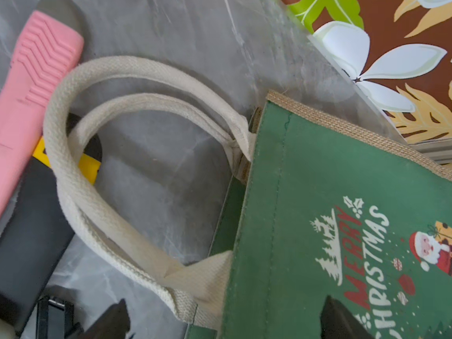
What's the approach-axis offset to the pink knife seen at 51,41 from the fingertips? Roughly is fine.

13 centimeters

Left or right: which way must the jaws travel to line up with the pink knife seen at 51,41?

left

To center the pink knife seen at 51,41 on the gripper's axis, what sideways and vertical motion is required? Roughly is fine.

left 11 centimeters; up 8 centimeters

